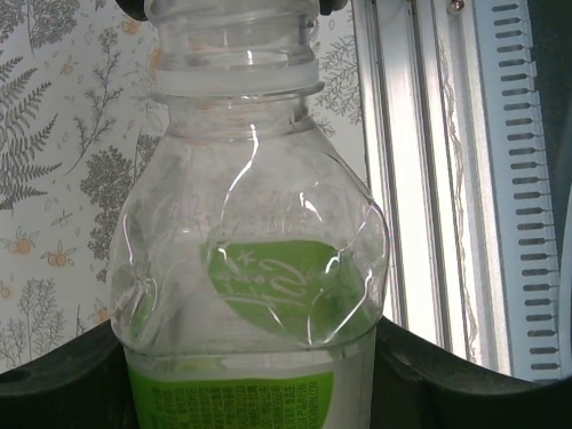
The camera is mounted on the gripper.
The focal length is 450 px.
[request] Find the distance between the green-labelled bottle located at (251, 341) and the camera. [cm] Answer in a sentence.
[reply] I'd estimate 7.5 cm.
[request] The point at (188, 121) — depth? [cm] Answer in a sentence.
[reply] Its depth is about 8.1 cm.
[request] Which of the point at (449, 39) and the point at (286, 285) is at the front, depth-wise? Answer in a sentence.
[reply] The point at (286, 285) is in front.
